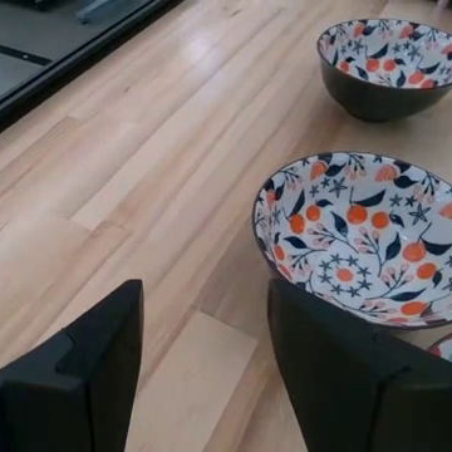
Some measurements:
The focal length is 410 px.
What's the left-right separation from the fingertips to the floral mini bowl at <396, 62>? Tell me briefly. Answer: Close to 0.198 m right.
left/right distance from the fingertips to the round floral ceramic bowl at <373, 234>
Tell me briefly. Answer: 0.118 m right, roughly.
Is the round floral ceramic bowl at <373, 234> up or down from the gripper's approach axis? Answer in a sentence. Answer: Go down.
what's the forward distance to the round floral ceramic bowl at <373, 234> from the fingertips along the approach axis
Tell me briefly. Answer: 0.146 m along the approach axis.
